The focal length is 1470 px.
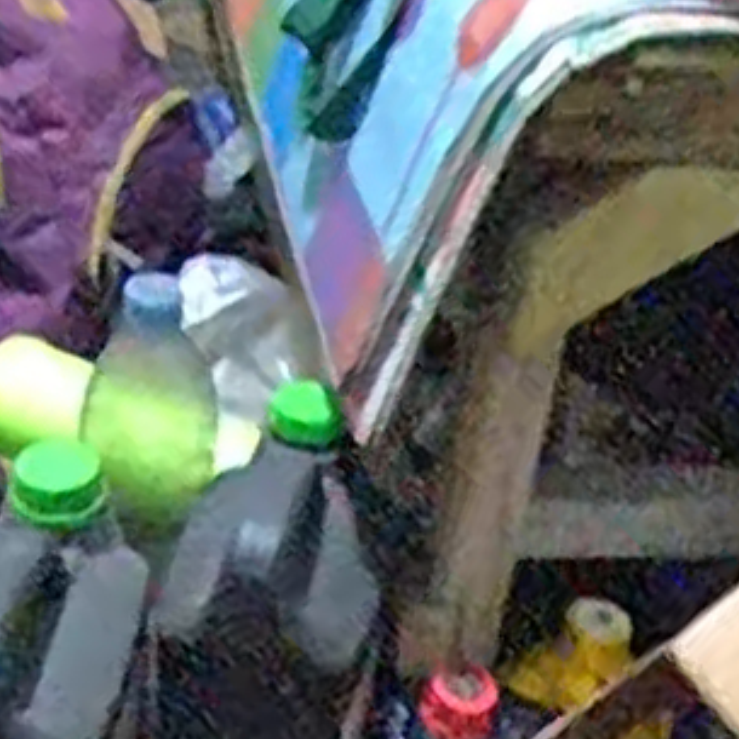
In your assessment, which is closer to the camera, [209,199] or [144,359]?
[144,359]

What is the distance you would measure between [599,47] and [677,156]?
2.96 inches

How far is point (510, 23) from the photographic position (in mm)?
674

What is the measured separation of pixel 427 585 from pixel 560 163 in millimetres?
283

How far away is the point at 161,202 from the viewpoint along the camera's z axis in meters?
1.279

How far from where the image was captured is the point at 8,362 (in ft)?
3.334

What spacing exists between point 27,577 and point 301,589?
5.66 inches

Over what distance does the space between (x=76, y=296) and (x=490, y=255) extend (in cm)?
58.3

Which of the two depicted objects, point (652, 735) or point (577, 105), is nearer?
point (577, 105)

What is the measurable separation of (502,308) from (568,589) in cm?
22.9

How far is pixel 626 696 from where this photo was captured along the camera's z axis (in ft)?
2.818

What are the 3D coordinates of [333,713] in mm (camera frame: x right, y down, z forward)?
(-20, 190, 819)

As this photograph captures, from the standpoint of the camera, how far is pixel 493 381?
751mm

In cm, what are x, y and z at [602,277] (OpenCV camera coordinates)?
(11.2, -4.4, 71.0)

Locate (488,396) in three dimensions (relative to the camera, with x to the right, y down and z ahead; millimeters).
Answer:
(60, 13, 750)

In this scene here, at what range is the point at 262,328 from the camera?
1.049 metres

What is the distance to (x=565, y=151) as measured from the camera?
66.1cm

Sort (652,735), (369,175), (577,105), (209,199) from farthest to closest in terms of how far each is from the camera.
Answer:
1. (209,199)
2. (652,735)
3. (369,175)
4. (577,105)

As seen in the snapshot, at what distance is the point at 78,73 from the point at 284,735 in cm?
62.4

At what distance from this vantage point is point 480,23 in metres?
0.682

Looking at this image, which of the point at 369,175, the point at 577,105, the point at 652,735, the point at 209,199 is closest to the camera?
the point at 577,105

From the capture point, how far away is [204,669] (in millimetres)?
781
